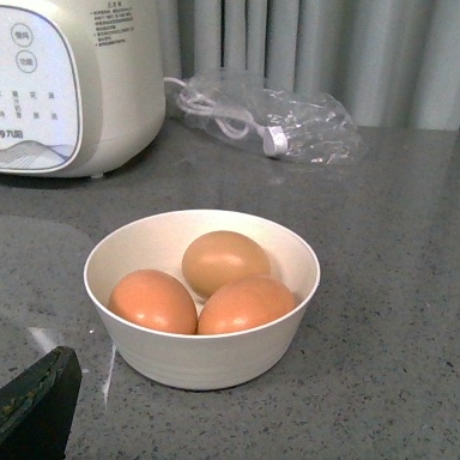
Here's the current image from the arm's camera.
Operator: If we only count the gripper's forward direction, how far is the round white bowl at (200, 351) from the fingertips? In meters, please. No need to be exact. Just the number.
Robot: 0.08
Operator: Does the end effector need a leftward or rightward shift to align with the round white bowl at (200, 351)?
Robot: left
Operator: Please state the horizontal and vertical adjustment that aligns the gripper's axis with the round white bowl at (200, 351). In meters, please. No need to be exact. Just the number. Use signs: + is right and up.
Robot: -0.02, -0.07
